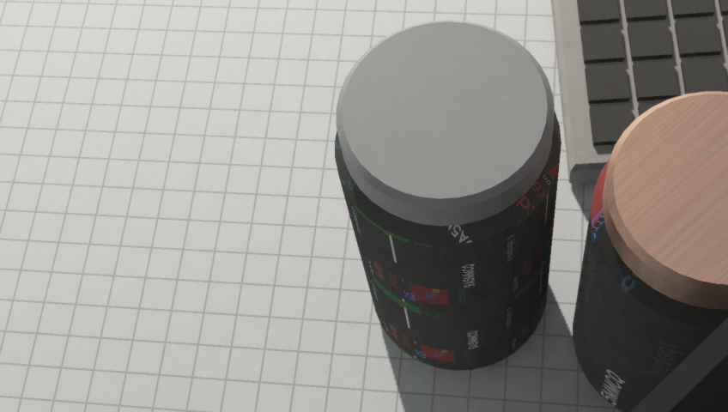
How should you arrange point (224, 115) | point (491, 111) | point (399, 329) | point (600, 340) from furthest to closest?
point (224, 115) → point (399, 329) → point (600, 340) → point (491, 111)

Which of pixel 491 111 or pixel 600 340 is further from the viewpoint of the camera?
pixel 600 340

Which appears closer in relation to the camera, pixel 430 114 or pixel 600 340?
pixel 430 114

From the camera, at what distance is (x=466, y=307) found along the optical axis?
1.216 feet

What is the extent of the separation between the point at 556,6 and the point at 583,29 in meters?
0.018

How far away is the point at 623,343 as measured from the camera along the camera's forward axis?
1.186 ft

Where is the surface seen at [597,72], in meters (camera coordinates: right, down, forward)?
(0.093, -0.053, 0.465)

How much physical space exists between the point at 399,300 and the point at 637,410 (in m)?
0.185

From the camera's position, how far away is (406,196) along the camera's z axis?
0.313 m

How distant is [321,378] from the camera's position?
0.438 meters

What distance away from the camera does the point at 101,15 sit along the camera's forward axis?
52.5cm

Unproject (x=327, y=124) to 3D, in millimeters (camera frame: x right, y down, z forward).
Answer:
(-15, -34, 487)

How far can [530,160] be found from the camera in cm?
31.4

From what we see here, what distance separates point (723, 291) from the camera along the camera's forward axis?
0.306m

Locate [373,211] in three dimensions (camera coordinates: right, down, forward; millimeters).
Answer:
(3, 2, 332)

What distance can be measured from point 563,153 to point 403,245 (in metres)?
0.155

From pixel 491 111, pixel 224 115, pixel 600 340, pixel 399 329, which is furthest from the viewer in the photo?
pixel 224 115

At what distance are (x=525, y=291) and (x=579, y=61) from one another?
0.129 m

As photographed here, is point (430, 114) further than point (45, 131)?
No

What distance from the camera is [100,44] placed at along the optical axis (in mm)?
518

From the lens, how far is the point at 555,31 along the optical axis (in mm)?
484

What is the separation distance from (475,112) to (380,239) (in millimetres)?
48
